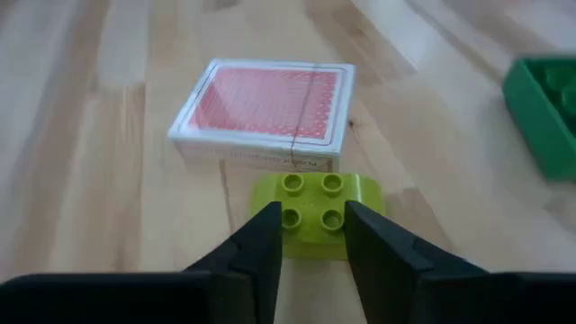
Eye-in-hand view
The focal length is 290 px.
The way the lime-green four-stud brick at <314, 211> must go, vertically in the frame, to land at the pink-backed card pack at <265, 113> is up.
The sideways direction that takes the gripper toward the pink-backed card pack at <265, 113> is left.
